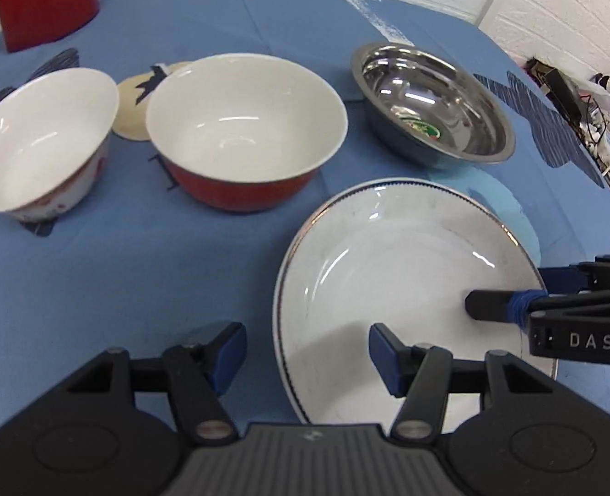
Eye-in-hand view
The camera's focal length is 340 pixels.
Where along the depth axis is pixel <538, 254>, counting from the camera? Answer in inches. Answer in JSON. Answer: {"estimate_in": 9.4}
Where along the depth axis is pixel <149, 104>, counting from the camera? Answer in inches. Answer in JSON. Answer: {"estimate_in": 6.1}
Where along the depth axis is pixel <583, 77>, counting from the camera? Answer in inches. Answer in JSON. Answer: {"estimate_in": 27.9}
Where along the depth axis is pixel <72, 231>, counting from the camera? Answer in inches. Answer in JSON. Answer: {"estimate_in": 6.7}
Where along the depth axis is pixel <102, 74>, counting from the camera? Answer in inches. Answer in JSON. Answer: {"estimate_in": 6.4}
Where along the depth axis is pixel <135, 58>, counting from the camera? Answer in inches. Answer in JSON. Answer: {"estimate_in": 10.0}
